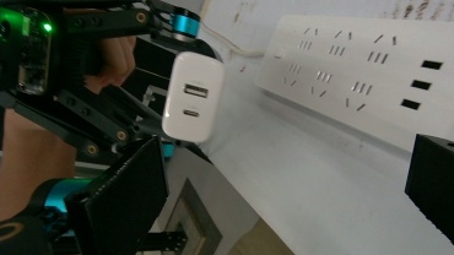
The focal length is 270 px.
I'm wondering whether the white charger is less wide than 0.05 m. Write 1 for yes and 0 for no.
=> 1
What is the longest measurement of the white charger?
=> 0.048 m
